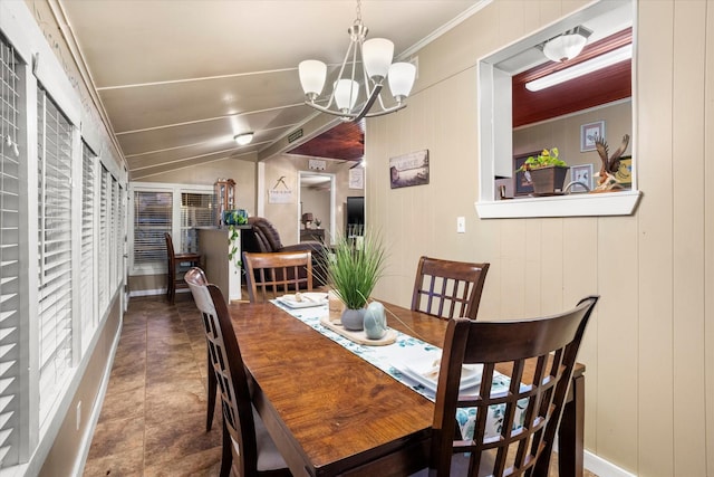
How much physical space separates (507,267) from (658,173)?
0.89 metres

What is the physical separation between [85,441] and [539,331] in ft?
7.30

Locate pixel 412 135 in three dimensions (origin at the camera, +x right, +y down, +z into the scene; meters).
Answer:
(0.44, -0.83, 2.89)

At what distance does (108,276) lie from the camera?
10.3 feet

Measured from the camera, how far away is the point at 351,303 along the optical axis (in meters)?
1.50

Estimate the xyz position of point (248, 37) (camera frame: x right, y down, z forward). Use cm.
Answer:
(-63, -117, 209)

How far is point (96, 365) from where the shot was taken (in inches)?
86.2

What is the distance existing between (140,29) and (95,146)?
32.6 inches

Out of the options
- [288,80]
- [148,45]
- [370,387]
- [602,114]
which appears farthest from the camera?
[602,114]

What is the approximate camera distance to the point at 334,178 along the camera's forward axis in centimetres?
762

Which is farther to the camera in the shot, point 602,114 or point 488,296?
point 602,114

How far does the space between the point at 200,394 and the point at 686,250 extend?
2.84 m

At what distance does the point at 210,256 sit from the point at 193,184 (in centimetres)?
182

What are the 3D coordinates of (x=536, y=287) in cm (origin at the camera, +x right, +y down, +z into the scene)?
(102, 28, 206)

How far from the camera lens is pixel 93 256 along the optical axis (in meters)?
2.24

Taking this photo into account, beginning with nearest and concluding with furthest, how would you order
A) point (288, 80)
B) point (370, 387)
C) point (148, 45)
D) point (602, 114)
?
point (370, 387) → point (148, 45) → point (288, 80) → point (602, 114)

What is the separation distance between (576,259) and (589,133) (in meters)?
3.34

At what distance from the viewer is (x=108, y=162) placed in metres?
2.80

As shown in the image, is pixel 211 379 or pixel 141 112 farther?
pixel 141 112

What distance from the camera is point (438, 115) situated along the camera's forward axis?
2.63 metres

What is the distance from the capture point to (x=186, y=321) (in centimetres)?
438

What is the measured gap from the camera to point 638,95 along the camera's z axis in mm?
1613

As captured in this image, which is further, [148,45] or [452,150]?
[452,150]
